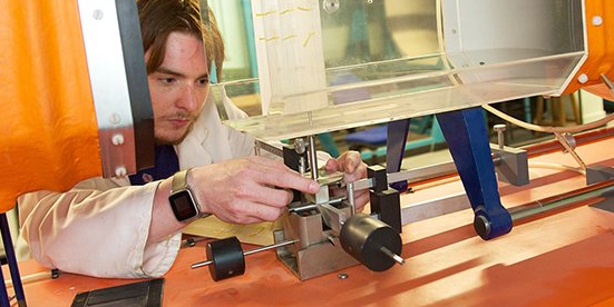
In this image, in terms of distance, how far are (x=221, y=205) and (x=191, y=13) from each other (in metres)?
0.52

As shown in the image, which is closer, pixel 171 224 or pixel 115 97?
pixel 115 97

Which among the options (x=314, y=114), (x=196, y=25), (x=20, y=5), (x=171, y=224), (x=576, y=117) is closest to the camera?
(x=20, y=5)

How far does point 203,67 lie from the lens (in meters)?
1.32

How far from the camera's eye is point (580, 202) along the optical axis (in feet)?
3.55

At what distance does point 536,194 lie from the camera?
4.23 ft

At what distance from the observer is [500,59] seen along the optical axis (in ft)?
3.52

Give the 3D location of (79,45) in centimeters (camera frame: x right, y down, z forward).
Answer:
(-25, -12, 64)

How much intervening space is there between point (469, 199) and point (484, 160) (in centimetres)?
8

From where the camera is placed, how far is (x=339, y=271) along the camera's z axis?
38.4 inches

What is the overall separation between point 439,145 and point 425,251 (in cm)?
358

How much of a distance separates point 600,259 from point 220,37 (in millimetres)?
675

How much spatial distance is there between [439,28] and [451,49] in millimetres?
44

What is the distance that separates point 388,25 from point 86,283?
0.69 meters

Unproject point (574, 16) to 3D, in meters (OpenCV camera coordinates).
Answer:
(0.45, -0.23, 0.99)

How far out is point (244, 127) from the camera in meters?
0.89

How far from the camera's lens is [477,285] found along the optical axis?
0.88 metres

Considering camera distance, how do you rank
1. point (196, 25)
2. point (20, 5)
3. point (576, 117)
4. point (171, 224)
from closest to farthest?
point (20, 5) → point (171, 224) → point (196, 25) → point (576, 117)

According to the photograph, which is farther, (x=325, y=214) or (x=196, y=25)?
(x=196, y=25)

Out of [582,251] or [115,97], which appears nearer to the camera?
[115,97]

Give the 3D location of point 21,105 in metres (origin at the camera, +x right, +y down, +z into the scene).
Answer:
(-0.30, -0.05, 0.62)

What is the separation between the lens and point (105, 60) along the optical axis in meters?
0.65

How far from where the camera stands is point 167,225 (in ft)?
3.43
